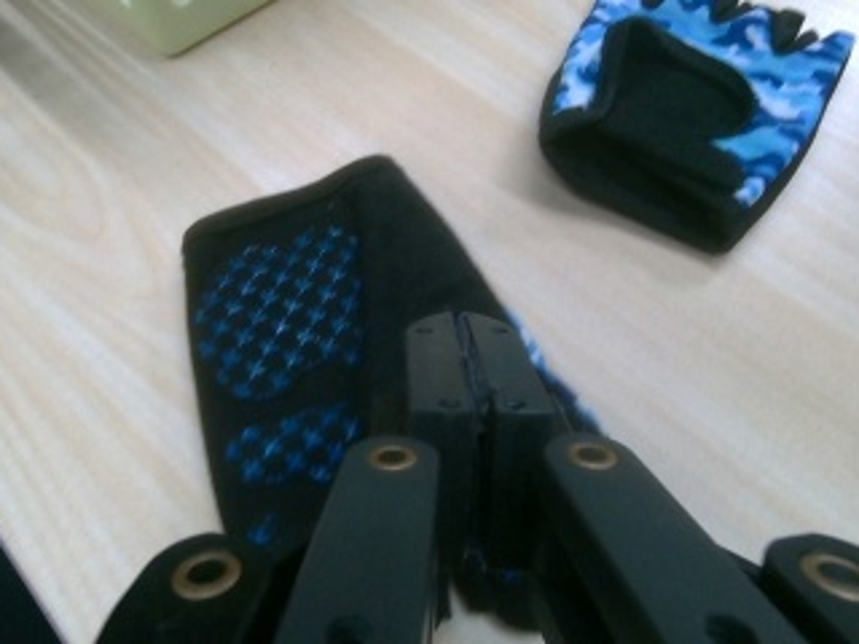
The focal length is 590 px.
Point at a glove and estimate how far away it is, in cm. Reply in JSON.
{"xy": [693, 87], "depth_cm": 18.7}
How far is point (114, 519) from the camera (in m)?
0.138
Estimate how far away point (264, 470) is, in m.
0.124
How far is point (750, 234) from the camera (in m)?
0.177
